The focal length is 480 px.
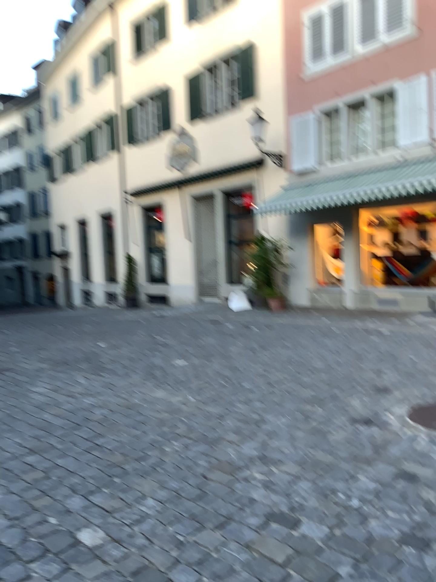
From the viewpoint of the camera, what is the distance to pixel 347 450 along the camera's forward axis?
10.5ft

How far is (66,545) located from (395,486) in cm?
176

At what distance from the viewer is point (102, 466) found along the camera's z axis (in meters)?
2.99

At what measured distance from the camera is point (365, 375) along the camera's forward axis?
16.2 ft

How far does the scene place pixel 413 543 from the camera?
85.1 inches

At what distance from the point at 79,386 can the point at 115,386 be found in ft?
1.21

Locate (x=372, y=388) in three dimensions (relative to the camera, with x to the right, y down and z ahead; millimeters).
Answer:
(1453, 972, 4512)

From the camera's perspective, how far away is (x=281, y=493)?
262cm

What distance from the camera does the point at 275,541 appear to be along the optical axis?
218 centimetres

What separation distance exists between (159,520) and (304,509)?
0.73 meters

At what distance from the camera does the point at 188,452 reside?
3.19 m

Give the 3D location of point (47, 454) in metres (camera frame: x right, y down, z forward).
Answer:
(-1.11, 1.12, 3.18)

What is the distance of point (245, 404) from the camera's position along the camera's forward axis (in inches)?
167

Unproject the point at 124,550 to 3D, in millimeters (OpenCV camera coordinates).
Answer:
(-408, 1175, 2139)

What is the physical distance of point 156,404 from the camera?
4266mm
